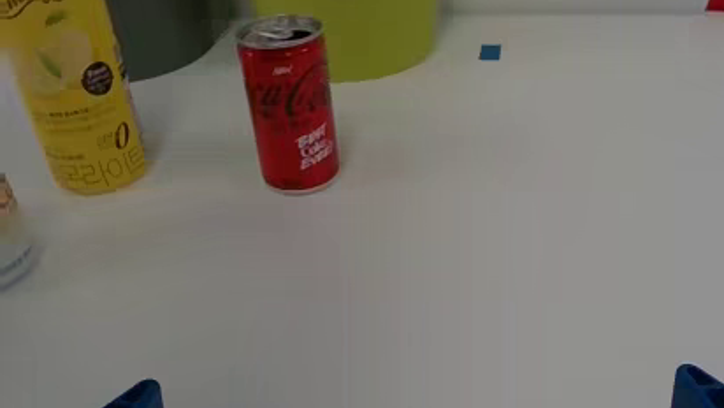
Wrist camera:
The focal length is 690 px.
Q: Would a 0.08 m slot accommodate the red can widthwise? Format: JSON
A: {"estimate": true}
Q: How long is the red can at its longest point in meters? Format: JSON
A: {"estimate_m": 0.112}
